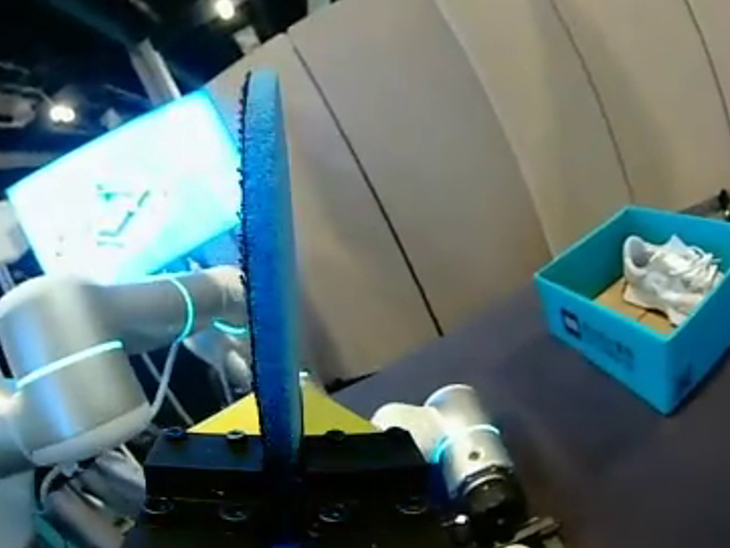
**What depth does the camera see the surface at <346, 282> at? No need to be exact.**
It's about 7 feet away.

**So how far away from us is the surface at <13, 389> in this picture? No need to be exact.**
Depth: 1 foot.

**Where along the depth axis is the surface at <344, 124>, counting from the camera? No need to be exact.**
6 feet.

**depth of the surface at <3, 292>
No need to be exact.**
The depth is 6 feet.

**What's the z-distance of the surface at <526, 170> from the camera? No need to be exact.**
Roughly 6 feet.

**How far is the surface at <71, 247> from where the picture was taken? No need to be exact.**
I'd estimate 5 feet.

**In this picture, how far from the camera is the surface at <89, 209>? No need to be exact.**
I'd say 5 feet.

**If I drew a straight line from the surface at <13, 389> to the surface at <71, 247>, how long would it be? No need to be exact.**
Just about 5 feet.

